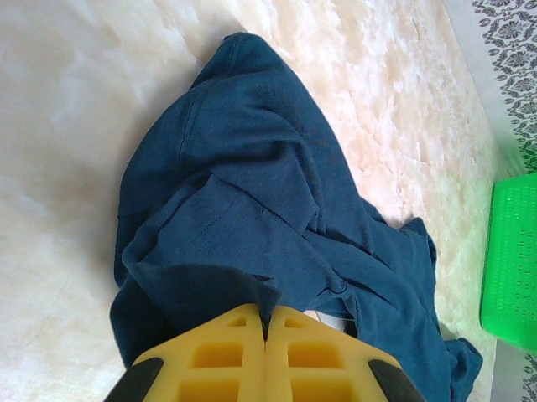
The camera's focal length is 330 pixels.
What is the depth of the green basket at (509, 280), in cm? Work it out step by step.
Actual size ≈ 30.5 cm
Opposite edges: (508, 179), (508, 342)
Apparent size = 342 − 179 = 163 px
Depth = focal length × actual size / apparent size = 330 × 30.5 / 163 = 61.7 cm
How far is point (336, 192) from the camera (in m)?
0.258
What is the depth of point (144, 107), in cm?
18.5
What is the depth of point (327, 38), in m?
0.300
